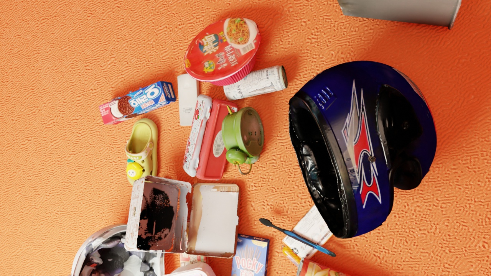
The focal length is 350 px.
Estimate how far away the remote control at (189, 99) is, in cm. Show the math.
Edges: (187, 73), (190, 125)
Actual size across the view ≈ 13.6 cm
Size in pixels = √((190 − 187)² + (125 − 73)²) = 52 px
Distance from the camera = focal length × actual size / size in pixels = 350 × 13.6 / 52 = 91.5 cm
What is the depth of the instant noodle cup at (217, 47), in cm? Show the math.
Edges: (186, 50), (257, 50)
Actual size across the view ≈ 16.7 cm
Size in pixels = 257 − 186 = 71 px
Distance from the camera = focal length × actual size / size in pixels = 350 × 16.7 / 71 = 82.3 cm
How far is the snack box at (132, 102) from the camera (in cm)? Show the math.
Edges: (101, 116), (173, 89)
Actual size across the view ≈ 20.6 cm
Size in pixels = √((173 − 101)² + (116 − 89)²) = 77 px
Distance from the camera = focal length × actual size / size in pixels = 350 × 20.6 / 77 = 93.6 cm
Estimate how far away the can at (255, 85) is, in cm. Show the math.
Edges: (223, 90), (286, 76)
Actual size across the view ≈ 15.3 cm
Size in pixels = √((286 − 223)² + (90 − 76)²) = 65 px
Distance from the camera = focal length × actual size / size in pixels = 350 × 15.3 / 65 = 82.4 cm
